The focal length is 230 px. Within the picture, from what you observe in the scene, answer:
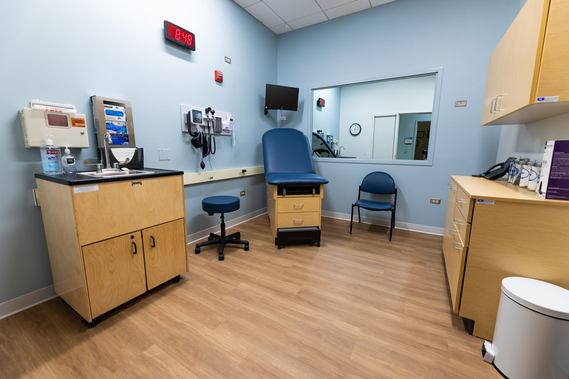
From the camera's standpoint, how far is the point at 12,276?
1.59m

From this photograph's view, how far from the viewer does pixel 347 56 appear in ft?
11.4

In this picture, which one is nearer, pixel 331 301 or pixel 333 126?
pixel 331 301

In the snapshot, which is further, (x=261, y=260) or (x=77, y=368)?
(x=261, y=260)

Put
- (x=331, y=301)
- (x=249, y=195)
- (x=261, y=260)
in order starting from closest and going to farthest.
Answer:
(x=331, y=301)
(x=261, y=260)
(x=249, y=195)

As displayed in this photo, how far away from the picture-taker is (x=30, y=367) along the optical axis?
1.22 m

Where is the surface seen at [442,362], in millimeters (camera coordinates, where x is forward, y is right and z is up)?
(1263, 880, -963)

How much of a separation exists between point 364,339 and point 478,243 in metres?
0.90

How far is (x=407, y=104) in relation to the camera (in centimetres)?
527

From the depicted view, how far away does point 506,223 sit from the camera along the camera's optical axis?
1.28 meters

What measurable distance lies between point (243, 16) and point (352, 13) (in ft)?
5.26

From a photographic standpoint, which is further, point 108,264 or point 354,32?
point 354,32

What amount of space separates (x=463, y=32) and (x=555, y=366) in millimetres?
3349

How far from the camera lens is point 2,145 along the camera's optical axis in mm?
1490

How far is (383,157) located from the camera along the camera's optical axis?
19.5 feet

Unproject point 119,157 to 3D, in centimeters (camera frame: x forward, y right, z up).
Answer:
(187, -136, 27)

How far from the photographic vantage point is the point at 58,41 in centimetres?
166

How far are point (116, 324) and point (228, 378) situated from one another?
0.92 meters

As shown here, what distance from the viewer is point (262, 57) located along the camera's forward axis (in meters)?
3.75

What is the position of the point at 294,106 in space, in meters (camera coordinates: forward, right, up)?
(3.81, 0.16, 1.39)

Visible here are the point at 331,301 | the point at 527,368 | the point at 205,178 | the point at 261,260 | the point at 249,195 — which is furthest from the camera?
the point at 249,195

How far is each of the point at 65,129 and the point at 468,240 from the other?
2865mm

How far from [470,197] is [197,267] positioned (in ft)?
7.61
